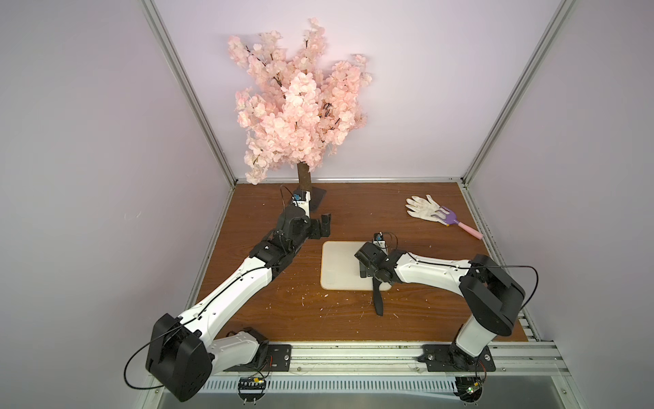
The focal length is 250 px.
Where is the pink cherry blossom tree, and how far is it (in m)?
(293, 129), 0.659 m
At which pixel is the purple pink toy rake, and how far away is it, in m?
(451, 219), 1.065 m
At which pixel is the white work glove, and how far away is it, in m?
(418, 207), 1.123 m
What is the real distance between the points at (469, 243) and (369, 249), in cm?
54.0
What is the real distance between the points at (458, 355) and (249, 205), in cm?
96.4
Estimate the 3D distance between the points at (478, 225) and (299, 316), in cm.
83.0
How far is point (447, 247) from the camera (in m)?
1.003
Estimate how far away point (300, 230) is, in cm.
60.9
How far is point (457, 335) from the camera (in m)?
0.640
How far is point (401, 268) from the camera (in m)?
0.610
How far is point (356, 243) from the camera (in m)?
1.000
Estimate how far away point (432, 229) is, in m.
1.058
